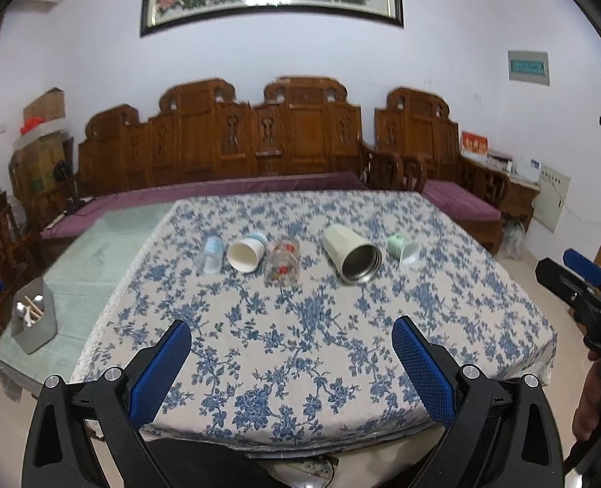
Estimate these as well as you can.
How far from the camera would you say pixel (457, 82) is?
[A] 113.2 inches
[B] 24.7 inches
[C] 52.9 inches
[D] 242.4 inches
C
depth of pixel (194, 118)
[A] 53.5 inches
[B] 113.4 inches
A
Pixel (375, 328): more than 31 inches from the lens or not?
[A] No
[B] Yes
A
